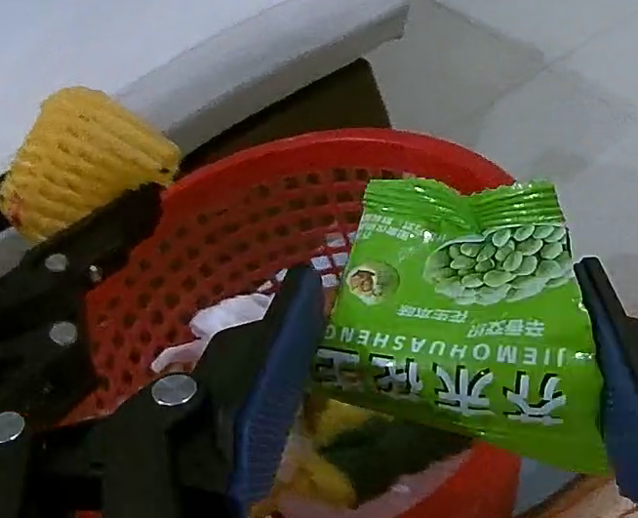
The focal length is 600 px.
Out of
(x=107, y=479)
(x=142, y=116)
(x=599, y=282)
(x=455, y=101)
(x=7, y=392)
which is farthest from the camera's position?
(x=455, y=101)

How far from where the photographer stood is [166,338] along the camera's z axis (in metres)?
0.299

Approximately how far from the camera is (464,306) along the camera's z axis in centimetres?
10.6

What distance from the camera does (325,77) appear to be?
1.791ft

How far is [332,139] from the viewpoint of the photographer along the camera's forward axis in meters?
0.280

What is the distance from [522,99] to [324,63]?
532 mm

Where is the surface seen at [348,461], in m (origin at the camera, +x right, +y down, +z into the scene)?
(0.007, 0.062, 0.176)

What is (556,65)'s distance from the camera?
3.107 ft

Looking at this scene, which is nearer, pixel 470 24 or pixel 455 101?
pixel 455 101

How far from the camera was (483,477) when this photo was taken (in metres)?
0.147

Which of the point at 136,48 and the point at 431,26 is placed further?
the point at 431,26

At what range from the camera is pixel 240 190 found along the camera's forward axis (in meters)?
0.297

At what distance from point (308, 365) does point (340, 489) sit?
0.081m

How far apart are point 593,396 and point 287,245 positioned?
23.8cm

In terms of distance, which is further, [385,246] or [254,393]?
[385,246]

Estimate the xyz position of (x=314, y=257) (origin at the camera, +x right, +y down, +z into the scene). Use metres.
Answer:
(-0.002, -0.001, 0.319)

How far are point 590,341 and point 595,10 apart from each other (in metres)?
1.153

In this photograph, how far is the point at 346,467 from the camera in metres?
0.174

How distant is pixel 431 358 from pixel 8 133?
18.89 inches

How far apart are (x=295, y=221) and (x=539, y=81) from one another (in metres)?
0.786

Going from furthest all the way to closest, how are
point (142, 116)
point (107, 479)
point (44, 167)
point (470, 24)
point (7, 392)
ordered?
point (470, 24) > point (142, 116) > point (44, 167) > point (7, 392) > point (107, 479)

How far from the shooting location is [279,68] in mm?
490

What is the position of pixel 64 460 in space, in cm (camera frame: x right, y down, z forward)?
(-3.8, 3.0, 7.9)
